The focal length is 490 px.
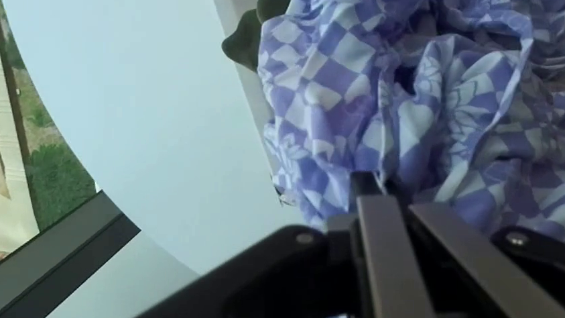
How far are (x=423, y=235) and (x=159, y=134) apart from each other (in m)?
0.634

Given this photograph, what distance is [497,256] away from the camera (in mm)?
106

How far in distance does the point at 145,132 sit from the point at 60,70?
0.164 meters

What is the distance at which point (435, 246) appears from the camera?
0.390 ft

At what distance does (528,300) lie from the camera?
0.091m

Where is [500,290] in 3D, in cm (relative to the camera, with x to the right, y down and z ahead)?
(4.1, 2.5, 9.4)

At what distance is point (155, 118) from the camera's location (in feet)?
2.325

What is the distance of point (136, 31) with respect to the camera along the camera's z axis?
25.71 inches

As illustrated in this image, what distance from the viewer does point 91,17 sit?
0.674 meters

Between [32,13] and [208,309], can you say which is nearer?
[208,309]

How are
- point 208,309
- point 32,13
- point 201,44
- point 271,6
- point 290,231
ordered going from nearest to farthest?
point 208,309, point 290,231, point 271,6, point 201,44, point 32,13

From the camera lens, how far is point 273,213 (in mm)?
694

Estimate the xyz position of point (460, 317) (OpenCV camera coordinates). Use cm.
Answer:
(3.5, 3.1, 9.8)

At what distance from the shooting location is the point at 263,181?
671 mm

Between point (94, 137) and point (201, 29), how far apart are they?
0.291 m

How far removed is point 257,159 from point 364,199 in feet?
1.700

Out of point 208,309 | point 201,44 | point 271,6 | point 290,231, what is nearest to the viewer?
point 208,309

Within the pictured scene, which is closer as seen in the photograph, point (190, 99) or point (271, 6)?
point (271, 6)

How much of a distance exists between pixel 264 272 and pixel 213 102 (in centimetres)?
55.9

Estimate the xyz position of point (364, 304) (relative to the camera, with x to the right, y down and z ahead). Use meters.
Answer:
(0.015, 0.027, 0.092)

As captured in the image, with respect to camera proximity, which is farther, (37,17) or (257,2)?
(37,17)

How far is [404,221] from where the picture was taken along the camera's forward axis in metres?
0.135

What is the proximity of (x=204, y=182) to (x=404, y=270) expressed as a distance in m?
0.641
